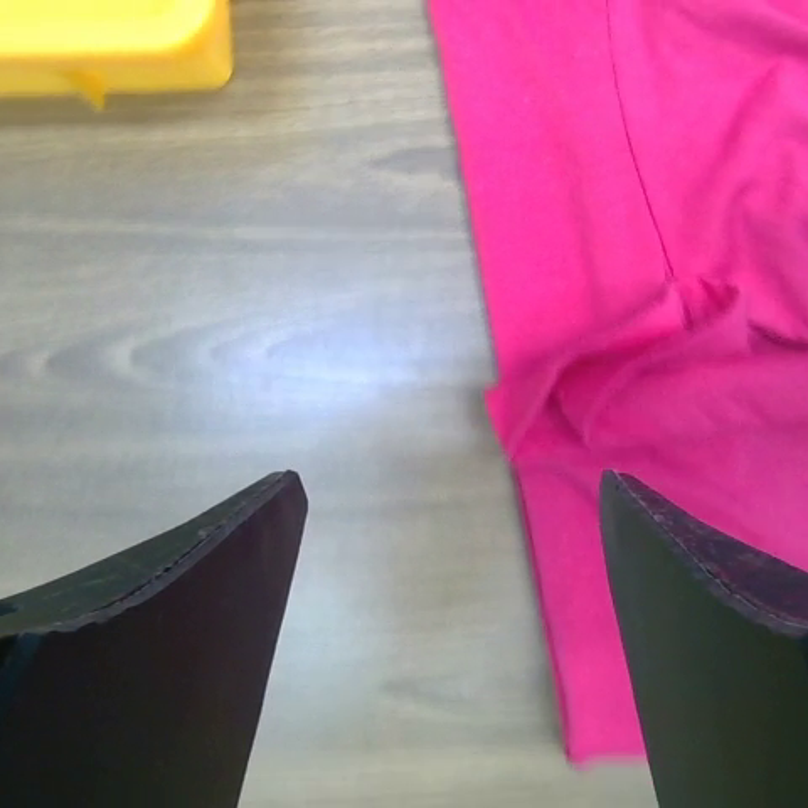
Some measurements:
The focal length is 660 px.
Relative to my fingers, the pink cloth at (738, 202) is on my right.
The remaining forward travel before the fingers are even with the pink cloth is 14.8 centimeters.
